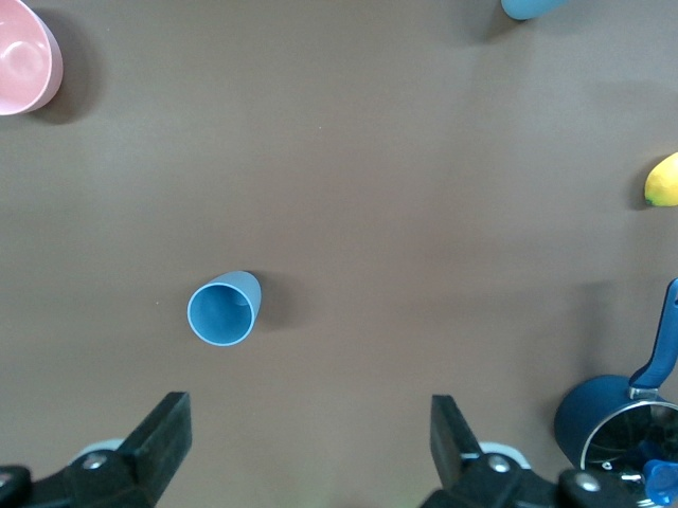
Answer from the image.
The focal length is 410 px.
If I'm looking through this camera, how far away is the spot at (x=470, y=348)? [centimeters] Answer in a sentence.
The spot at (x=470, y=348) lies at roughly 59.5 cm from the camera.
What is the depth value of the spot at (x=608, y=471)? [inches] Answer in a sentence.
From the viewpoint of this photo, the spot at (x=608, y=471) is 21.7 in away.
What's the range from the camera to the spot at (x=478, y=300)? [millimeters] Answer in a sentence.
The z-distance from the camera to the spot at (x=478, y=300) is 580 mm.
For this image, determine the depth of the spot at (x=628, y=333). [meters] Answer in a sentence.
The distance between the lens and the spot at (x=628, y=333) is 0.591 m.
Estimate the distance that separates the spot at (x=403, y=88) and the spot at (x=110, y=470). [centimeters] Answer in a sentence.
The Euclidean distance from the spot at (x=403, y=88) to the spot at (x=110, y=470) measures 51.6 cm.
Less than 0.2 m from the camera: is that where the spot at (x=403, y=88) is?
no
